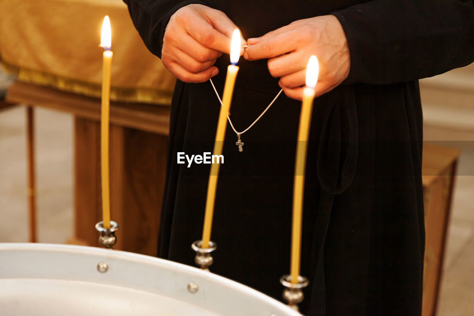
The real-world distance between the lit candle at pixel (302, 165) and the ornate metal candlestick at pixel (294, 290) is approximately 13 centimetres.
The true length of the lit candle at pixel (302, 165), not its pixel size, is 21 centimetres.
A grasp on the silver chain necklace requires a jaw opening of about 9 centimetres.
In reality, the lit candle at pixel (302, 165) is 1 centimetre wide.
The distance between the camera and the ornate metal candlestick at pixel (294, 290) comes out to 78 centimetres.
